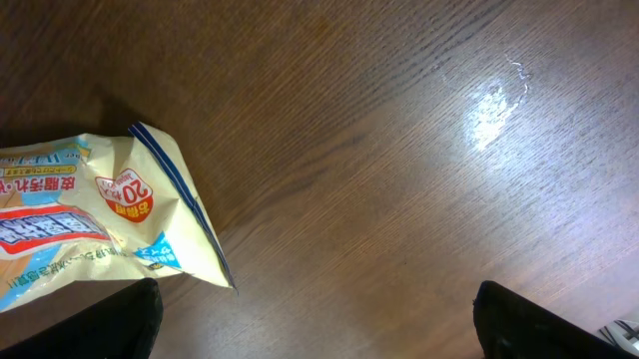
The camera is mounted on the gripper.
Measured from the camera, the surface at 492,234 is twenty-nine centimetres away.
The camera is separated from the surface at 38,304 by twenty-seven centimetres.
With the surface at 431,14 set to zero depth, the surface at 402,130 sits at three centimetres.
In terms of distance to the camera, between the surface at 407,92 and the surface at 53,298 the larger belongs to the surface at 53,298.
The surface at 489,301 appears at a camera distance of nine centimetres.
